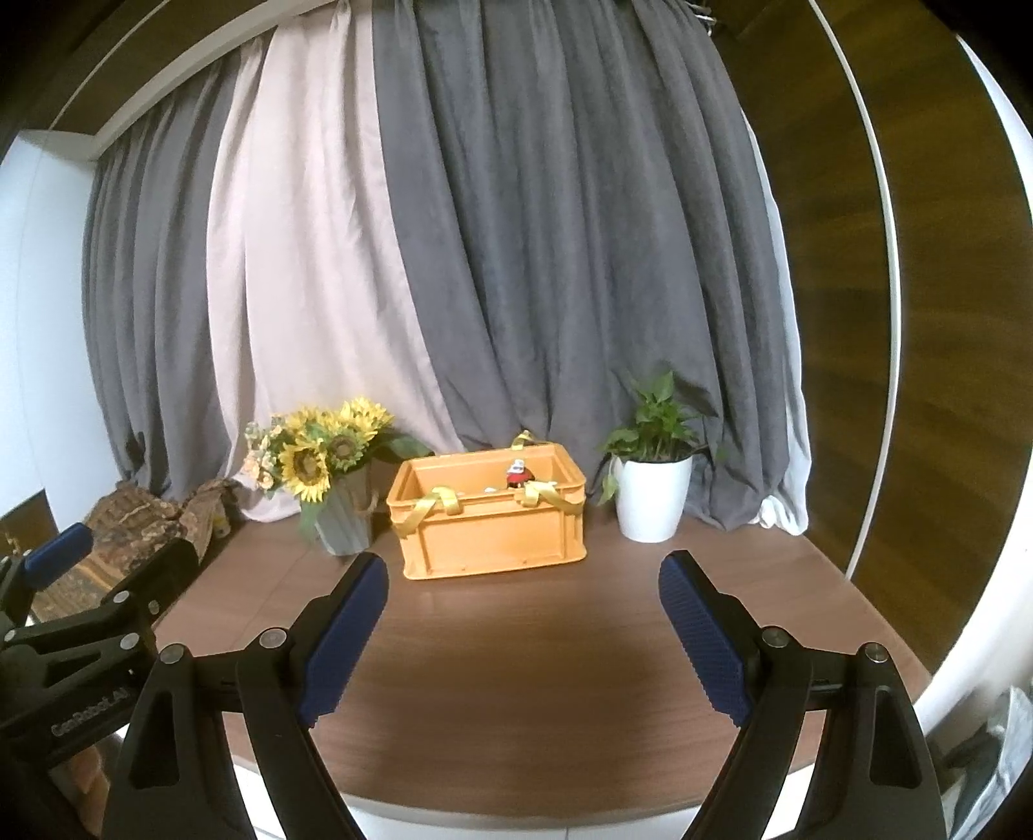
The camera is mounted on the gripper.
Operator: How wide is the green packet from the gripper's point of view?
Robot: not in frame
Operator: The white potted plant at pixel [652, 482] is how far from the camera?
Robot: 59.5 cm
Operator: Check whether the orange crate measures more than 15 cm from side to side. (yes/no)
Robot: yes
